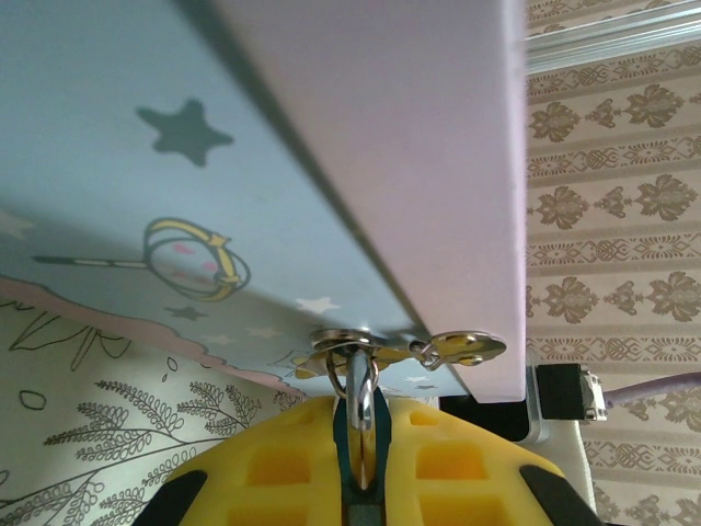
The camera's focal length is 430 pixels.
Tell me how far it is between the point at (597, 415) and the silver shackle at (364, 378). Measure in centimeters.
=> 14.8cm.
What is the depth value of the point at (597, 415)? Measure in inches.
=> 7.0in.
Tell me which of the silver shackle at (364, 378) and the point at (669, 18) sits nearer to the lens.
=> The silver shackle at (364, 378).
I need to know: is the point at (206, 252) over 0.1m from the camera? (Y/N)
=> N.
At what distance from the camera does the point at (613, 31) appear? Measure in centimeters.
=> 63.9cm.
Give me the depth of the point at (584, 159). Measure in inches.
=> 25.5in.
